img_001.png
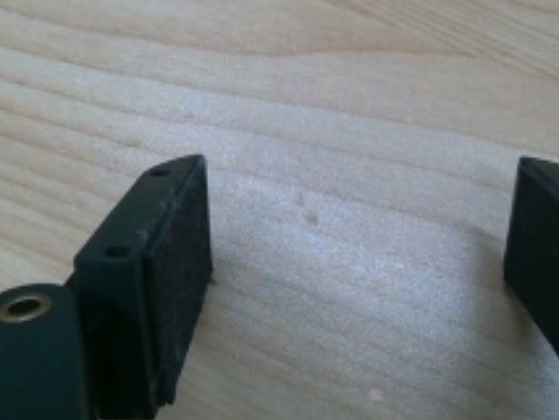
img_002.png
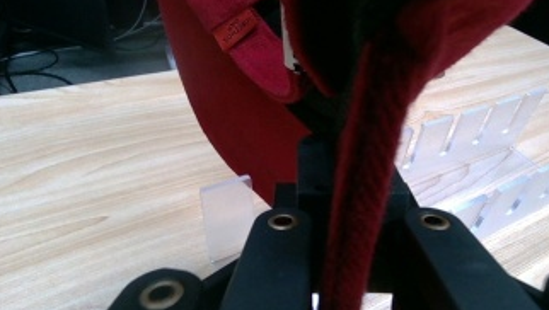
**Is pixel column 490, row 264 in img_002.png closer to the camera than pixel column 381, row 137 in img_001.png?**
Yes

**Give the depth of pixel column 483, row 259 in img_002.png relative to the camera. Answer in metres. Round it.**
0.06 meters

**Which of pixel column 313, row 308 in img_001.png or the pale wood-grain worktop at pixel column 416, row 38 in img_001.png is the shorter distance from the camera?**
Pixel column 313, row 308 in img_001.png

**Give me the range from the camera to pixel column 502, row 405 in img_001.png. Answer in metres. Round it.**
0.10 meters

